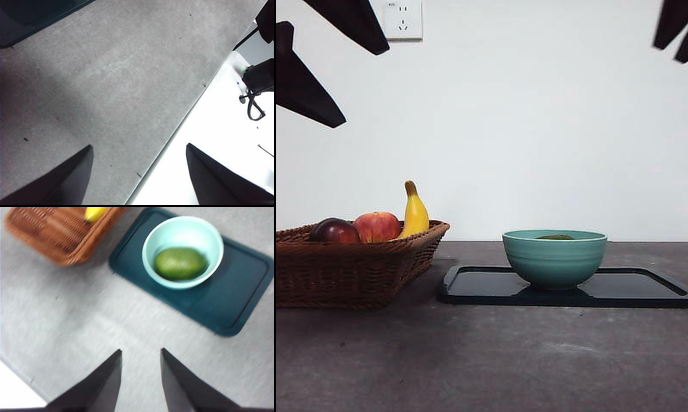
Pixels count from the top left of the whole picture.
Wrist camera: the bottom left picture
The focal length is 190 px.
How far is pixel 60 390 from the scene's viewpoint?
334mm

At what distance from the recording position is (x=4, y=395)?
1.142 feet

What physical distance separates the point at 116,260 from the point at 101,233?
0.183 ft

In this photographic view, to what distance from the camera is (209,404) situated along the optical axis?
0.219ft

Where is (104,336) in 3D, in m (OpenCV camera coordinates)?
(-0.064, 0.050, 0.345)

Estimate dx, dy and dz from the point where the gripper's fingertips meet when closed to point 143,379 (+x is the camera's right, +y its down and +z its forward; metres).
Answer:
(0.004, 0.086, 0.194)

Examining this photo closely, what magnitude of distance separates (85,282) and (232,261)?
0.902ft

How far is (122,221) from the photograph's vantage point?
1.319 ft

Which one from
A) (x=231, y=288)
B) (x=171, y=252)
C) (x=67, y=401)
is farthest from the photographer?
(x=231, y=288)

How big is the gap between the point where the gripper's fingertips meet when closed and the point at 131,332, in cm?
21.8

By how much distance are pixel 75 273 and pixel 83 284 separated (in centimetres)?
3.2

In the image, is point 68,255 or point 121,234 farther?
point 121,234

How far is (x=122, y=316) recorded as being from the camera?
13.79 inches

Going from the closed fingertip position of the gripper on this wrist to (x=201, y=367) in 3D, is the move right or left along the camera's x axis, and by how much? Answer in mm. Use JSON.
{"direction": "right", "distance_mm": 96}

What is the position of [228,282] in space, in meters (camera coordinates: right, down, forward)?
(0.151, -0.045, 0.332)

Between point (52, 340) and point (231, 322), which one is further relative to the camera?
point (52, 340)

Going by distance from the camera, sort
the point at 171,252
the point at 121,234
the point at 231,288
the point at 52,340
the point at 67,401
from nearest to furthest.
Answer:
the point at 67,401 → the point at 171,252 → the point at 231,288 → the point at 52,340 → the point at 121,234

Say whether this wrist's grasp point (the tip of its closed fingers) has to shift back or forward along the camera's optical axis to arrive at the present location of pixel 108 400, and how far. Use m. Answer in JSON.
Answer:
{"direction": "back", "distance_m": 0.033}

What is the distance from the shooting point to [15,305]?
0.393 meters

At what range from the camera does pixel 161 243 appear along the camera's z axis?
0.339 metres

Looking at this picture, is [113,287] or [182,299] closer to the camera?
[182,299]

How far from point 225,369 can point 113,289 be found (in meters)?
0.235

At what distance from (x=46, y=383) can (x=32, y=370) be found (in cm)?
3.8

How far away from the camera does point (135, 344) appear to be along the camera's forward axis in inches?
13.11

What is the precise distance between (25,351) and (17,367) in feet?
0.103

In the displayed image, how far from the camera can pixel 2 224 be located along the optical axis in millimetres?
455

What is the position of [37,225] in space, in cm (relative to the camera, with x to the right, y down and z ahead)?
(-22.0, -18.1, 41.6)
